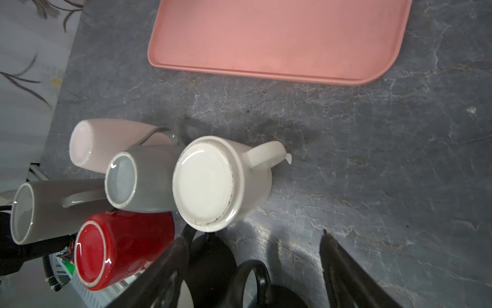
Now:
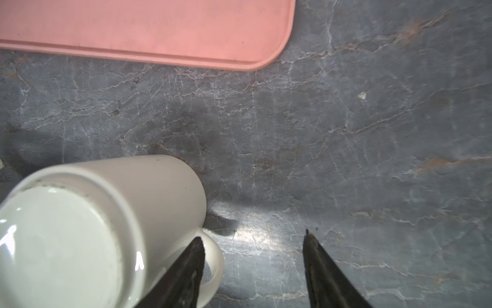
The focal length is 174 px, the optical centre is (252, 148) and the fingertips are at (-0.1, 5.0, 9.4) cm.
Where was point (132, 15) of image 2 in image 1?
[269, 49]
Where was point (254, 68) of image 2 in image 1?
[357, 84]
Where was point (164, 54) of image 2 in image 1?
[287, 73]
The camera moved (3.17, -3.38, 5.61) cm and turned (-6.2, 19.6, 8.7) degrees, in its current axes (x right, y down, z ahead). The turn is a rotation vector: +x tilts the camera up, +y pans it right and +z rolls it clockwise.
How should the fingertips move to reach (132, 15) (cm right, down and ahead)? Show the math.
Match in image 1: (269, 49)
Lens distortion: small
Without the rotation = (269, 49) rotated by (6.2, -19.6, -8.7) degrees = (189, 20)
Parallax in x = 189 - 132 = 57 px
Pixels from centre = 189 - 252 = -63 px
Depth = (focal length * move right - pixels from centre * move ahead) / parallax = (174 * 3.17 - (-63) * 5.61) / 57 = (551.58 - (-353.43)) / 57 = 905.01 / 57 = 15.9 cm
Right of the camera ≈ -11.1 cm
Down from the camera ≈ -11.4 cm
Offset = (right, down, depth) - fingertips = (-11.1, -11.4, 15.9) - (-0.1, 5.0, 9.4) = (-11.0, -16.4, 6.5) cm
Would closing now pinch that exact spot? no
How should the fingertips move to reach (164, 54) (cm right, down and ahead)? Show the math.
Match in image 1: (287, 73)
Lens distortion: small
Without the rotation = (287, 73) rotated by (6.2, -19.6, -8.7) degrees = (213, 49)
Parallax in x = 213 - 164 = 49 px
Pixels from centre = 213 - 252 = -39 px
Depth = (focal length * move right - pixels from centre * move ahead) / parallax = (174 * 3.17 - (-39) * 5.61) / 49 = (551.58 - (-218.79)) / 49 = 770.37 / 49 = 15.7 cm
Right of the camera ≈ -8.0 cm
Down from the camera ≈ -8.0 cm
Offset = (right, down, depth) - fingertips = (-8.0, -8.0, 15.7) - (-0.1, 5.0, 9.4) = (-7.9, -13.0, 6.3) cm
Would closing now pinch that exact spot? no
